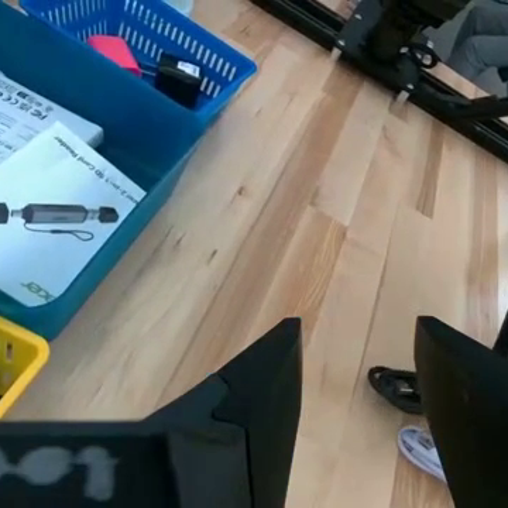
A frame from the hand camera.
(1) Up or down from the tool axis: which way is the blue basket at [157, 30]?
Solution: Up.
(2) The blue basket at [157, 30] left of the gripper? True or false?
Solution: true
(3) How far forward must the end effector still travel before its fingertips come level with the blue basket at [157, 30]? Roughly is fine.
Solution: 37 centimetres.
